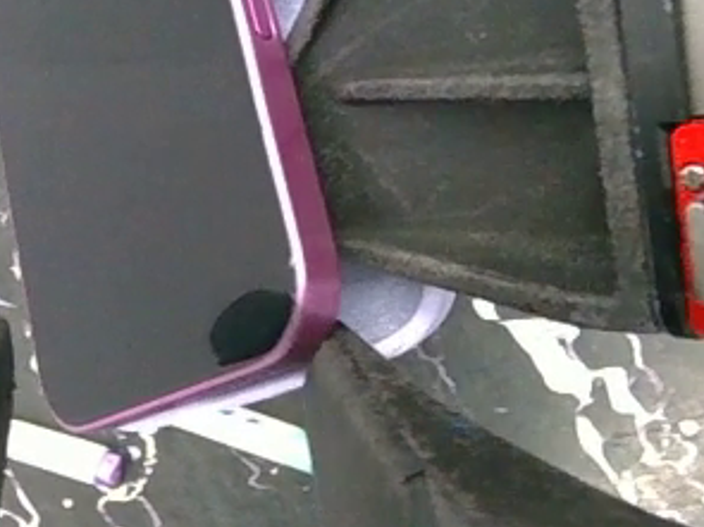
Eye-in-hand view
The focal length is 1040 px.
1. Estimate the distance from the camera to the surface at x=402, y=70.
about 13.0 cm
2. How far off is the surface at x=261, y=182 from whoever took this picture?
about 13.8 cm
3. Depth of the surface at x=480, y=3 from the viewer?
about 12.0 cm
4. Checking: how far is the surface at x=27, y=258 from my camera right now?
about 17.6 cm
